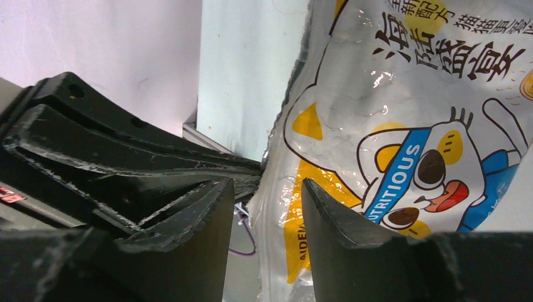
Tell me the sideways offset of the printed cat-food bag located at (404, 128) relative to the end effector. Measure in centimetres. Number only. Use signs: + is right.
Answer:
7.9
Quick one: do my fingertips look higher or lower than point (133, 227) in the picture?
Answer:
higher
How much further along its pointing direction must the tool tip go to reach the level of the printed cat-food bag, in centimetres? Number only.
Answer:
2.7
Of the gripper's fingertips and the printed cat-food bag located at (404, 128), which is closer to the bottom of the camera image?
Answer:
the gripper's fingertips
